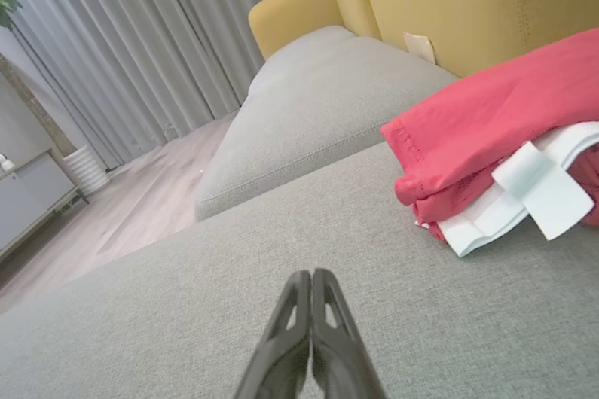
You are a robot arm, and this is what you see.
Of the white tag at pixel <529, 175> and the grey sofa seat at pixel <294, 108>, nearest the camera position is the white tag.
The longest measurement of the white tag at pixel <529, 175> is around 1.9 in.
